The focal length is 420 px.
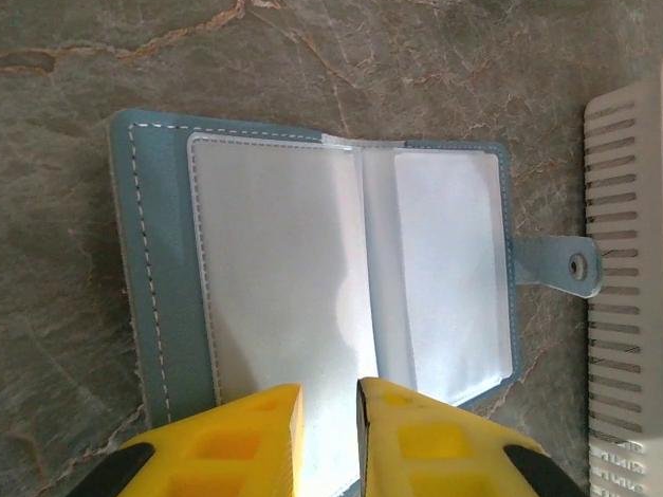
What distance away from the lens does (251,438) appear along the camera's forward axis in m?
0.07

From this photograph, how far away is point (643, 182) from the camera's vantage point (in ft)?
0.68

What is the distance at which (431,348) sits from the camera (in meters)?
0.15

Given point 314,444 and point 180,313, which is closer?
point 180,313

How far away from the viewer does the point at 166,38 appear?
0.10 metres

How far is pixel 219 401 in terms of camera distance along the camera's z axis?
0.09m

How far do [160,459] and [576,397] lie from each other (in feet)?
0.77

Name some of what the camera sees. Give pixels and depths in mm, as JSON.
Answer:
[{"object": "open teal card holder", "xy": [161, 268], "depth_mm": 85}]

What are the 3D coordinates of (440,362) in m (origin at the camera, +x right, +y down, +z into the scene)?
(0.039, 0.040, 0.148)

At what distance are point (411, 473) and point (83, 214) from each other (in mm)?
85

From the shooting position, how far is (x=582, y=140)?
0.786 feet

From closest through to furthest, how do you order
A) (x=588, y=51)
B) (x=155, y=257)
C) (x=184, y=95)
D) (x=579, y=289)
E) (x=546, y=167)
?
(x=155, y=257) → (x=184, y=95) → (x=579, y=289) → (x=546, y=167) → (x=588, y=51)

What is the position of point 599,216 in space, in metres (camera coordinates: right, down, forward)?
(0.147, -0.018, 0.229)

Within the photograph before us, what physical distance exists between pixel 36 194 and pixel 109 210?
0.01 meters

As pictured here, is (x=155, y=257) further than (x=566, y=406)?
No

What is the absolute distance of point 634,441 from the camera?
20.7 centimetres

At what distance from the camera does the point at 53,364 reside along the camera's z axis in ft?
0.29

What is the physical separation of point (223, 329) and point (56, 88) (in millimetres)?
65
